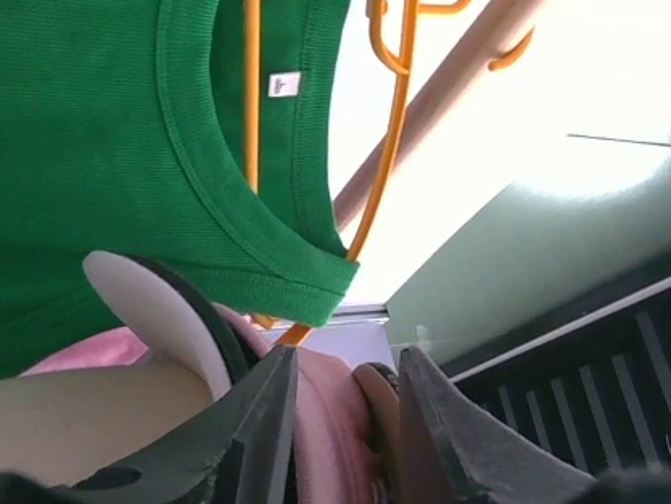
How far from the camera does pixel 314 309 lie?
345 mm

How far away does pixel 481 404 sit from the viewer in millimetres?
2672

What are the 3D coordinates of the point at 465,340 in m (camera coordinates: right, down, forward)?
(0.439, 0.299, 2.085)

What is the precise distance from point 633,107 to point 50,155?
775mm

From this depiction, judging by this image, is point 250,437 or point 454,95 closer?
point 250,437

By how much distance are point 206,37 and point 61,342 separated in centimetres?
14.9

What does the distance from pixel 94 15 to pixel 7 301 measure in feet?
0.41

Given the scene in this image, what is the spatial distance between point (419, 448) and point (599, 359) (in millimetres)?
2223

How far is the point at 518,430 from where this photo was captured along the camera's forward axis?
2480mm

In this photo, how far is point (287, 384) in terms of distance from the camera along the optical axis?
0.12 meters

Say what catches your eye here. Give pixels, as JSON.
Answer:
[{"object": "pink brim", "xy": [325, 480]}]

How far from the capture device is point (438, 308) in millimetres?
1658

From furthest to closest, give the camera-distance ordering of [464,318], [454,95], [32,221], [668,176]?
[464,318], [668,176], [454,95], [32,221]

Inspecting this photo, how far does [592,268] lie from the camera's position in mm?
1532

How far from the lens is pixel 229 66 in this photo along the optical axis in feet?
0.97

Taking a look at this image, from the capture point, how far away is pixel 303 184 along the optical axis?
1.103 feet

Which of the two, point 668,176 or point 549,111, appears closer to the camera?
point 549,111

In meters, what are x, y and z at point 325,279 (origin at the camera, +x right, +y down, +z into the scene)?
(-0.005, 0.015, 0.341)
